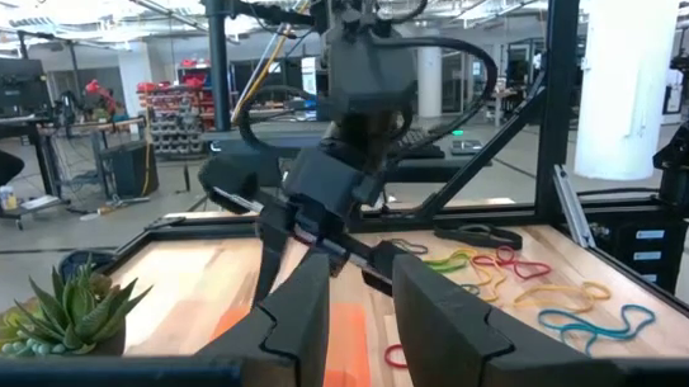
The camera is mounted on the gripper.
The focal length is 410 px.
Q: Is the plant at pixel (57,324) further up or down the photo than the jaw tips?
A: down
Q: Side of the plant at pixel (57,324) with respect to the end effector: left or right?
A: left
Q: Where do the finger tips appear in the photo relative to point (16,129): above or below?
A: below
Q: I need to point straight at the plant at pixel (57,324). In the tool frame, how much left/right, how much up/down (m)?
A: left by 0.224 m, down by 0.148 m
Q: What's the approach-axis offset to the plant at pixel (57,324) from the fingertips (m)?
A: 0.174 m
